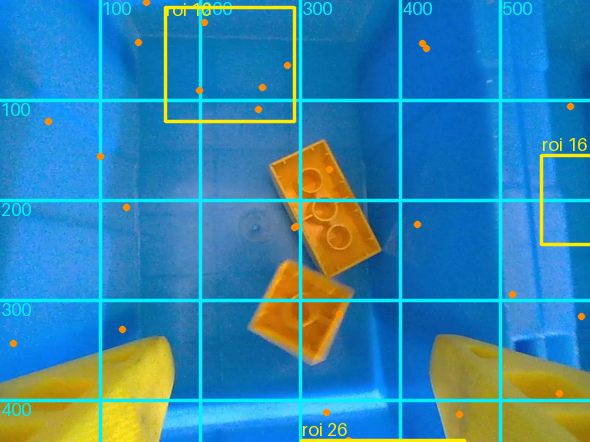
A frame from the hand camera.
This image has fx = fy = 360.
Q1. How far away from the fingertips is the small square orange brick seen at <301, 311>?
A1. Approx. 64mm

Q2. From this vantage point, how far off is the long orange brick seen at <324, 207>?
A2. Approx. 176mm

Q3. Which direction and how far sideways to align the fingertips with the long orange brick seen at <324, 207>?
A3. Right by 12mm

